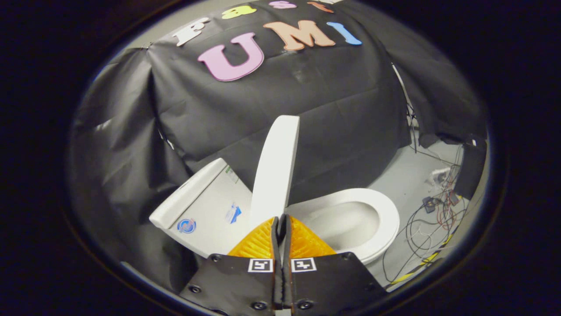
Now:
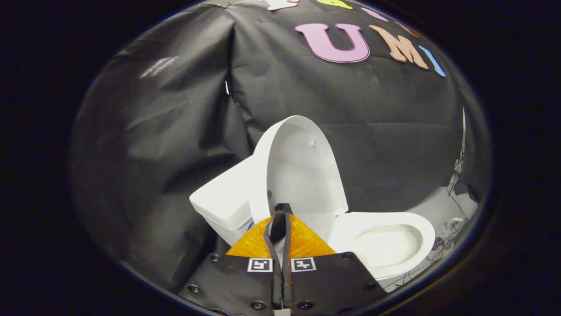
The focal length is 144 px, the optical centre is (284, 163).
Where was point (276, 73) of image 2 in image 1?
[191, 108]
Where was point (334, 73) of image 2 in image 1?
[236, 90]
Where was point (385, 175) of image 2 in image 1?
[325, 163]
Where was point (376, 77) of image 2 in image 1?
[276, 77]
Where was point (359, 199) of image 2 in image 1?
[311, 193]
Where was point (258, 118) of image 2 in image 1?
[190, 152]
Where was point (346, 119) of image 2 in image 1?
[260, 127]
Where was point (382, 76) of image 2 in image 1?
[282, 74]
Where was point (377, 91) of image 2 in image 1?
[280, 90]
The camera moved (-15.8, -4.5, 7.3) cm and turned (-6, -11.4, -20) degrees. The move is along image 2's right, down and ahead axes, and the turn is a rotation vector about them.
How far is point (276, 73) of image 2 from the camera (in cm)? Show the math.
Same point in image 1: (191, 108)
Lens distortion: too large to triangulate
Depth ~ 47.3 cm
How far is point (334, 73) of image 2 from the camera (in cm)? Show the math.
Same point in image 1: (236, 90)
Lens distortion: too large to triangulate
Depth ~ 43.3 cm
